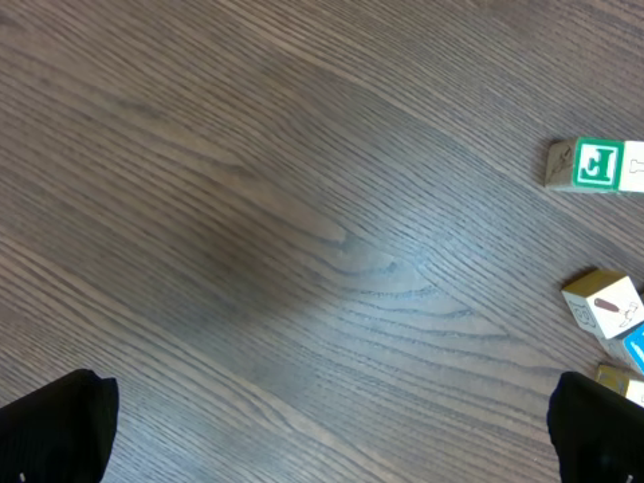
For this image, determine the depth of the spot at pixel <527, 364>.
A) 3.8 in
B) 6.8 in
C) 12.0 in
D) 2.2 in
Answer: C
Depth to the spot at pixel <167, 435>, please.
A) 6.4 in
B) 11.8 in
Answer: B
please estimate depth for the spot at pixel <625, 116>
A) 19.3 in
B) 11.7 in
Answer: B
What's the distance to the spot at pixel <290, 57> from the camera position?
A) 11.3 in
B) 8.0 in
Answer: A
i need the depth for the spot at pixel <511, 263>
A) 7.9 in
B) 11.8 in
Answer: B
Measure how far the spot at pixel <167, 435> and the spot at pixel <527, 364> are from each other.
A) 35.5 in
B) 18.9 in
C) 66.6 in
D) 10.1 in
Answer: D
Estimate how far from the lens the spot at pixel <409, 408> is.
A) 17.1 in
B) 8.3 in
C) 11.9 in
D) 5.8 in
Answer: C
